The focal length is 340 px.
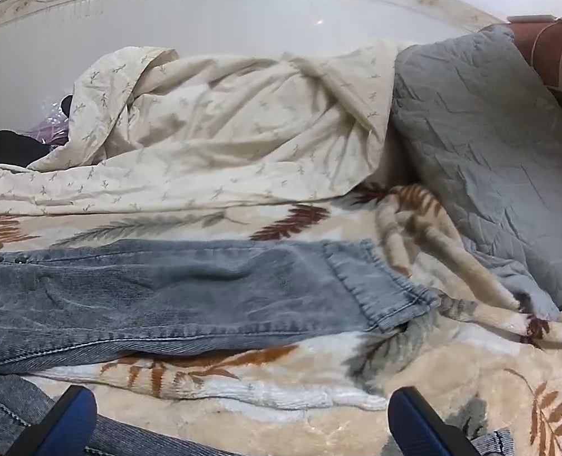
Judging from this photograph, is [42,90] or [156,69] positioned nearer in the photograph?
[156,69]

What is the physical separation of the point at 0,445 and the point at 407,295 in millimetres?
344

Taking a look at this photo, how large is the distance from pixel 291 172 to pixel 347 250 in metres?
0.220

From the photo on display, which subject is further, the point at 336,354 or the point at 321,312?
the point at 321,312

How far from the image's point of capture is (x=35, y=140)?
0.578 metres

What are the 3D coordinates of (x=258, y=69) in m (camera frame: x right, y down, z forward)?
(-0.037, -0.326, 0.642)

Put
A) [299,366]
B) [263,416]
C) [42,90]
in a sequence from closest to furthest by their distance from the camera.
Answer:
[263,416], [299,366], [42,90]

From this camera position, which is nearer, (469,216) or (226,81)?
(469,216)

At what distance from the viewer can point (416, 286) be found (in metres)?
0.312

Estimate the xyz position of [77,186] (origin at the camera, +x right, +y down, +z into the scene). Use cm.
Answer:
(-32.7, -8.1, 48.5)

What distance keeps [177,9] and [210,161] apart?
546 millimetres

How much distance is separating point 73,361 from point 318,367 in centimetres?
16.7

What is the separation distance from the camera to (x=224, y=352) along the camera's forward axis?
0.222 meters

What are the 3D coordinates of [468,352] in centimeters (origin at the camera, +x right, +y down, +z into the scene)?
(15.6, 9.3, 23.4)

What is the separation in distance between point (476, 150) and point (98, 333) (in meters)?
0.553

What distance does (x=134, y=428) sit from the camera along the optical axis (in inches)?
5.82

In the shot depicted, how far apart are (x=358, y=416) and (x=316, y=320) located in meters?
0.098

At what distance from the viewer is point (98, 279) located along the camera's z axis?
27.3 centimetres

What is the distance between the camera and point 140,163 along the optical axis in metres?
0.545

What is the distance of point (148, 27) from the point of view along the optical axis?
766mm

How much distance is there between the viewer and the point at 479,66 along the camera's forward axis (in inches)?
22.03

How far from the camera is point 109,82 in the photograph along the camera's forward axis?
525mm

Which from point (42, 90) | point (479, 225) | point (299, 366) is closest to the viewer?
point (299, 366)
